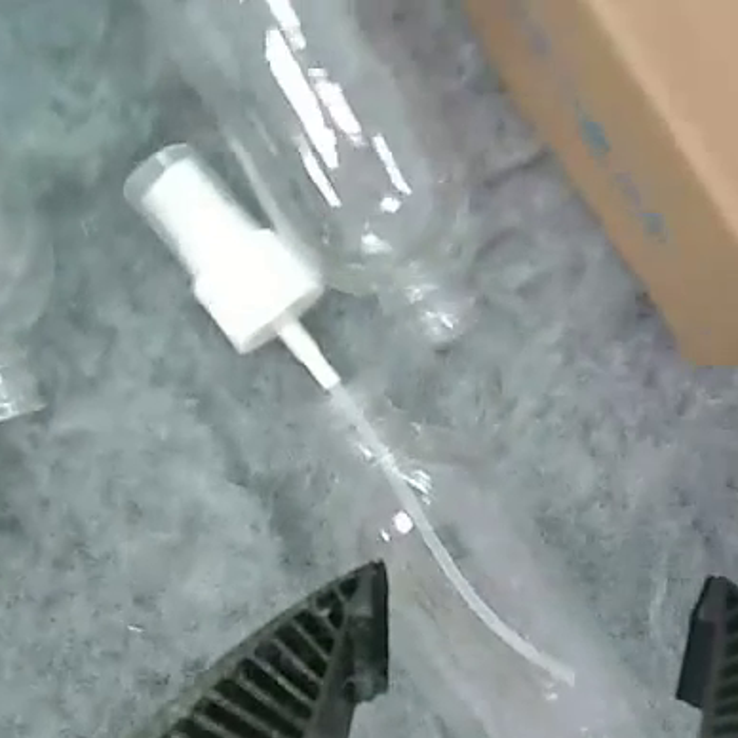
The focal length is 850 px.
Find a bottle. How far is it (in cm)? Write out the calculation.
Location: (352, 181)
Opposite edges: (259, 193), (408, 104)
Apparent size = √((408 - 259)² + (193 - 104)²) = 174 px
Real size ≈ 4.3 cm
Distance from the camera = focal length × real size / apparent size = 850 × 4.3 / 174 = 21.0 cm
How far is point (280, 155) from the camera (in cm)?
20.5
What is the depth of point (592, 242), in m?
0.223
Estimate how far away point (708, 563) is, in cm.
23.2
